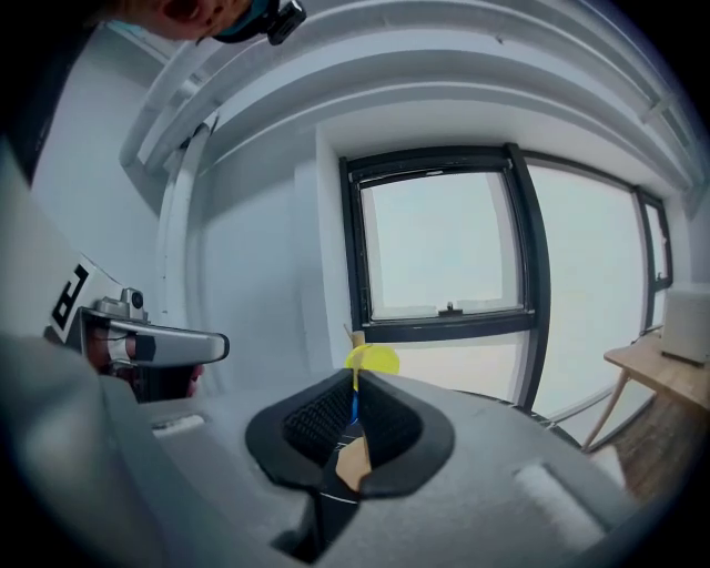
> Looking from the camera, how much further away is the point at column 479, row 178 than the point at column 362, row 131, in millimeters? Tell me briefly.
That's about 92 mm.
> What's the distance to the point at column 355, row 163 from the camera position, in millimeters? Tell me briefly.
Maybe 777 mm.
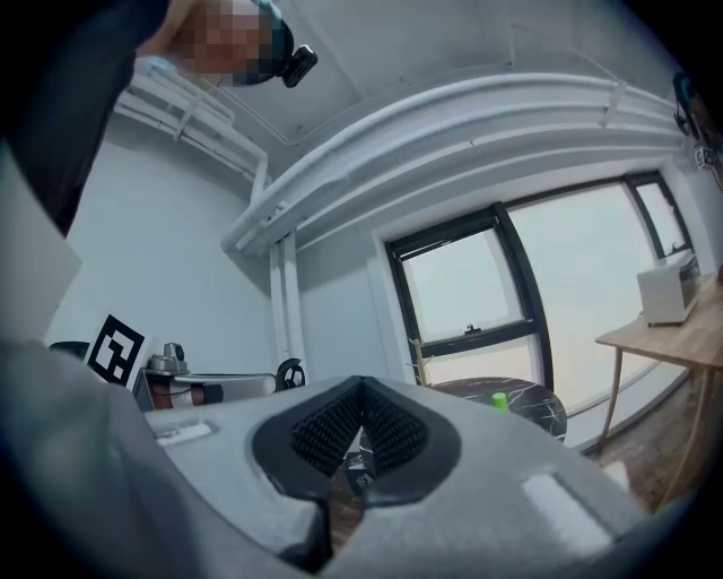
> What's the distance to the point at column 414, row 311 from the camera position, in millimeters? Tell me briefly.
Maybe 1271 mm.
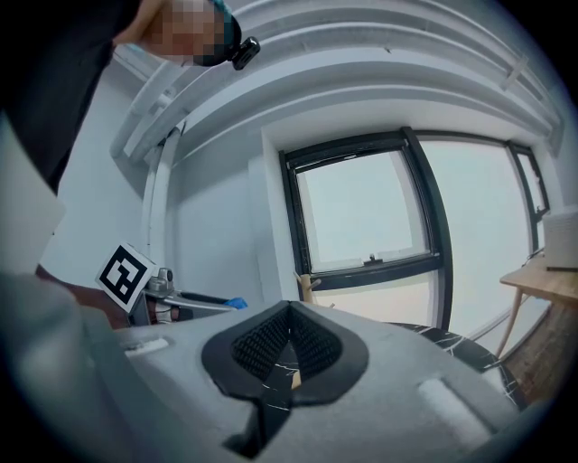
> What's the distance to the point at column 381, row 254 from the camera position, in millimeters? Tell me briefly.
Maybe 761 mm.
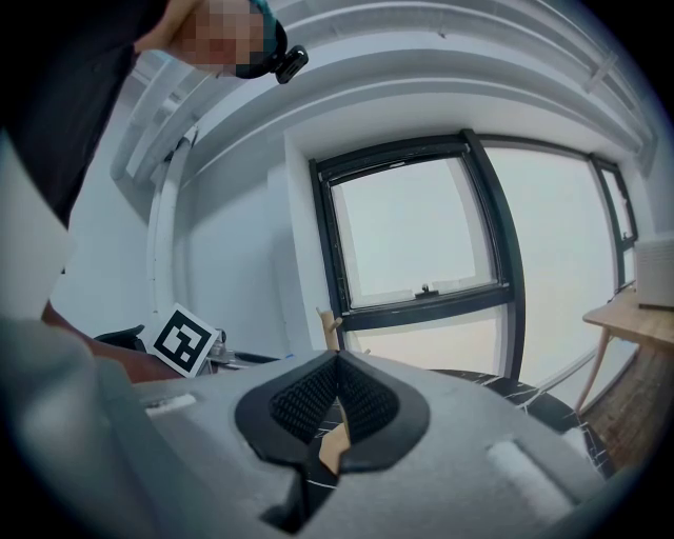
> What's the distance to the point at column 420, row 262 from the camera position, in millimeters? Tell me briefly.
Maybe 758 mm.
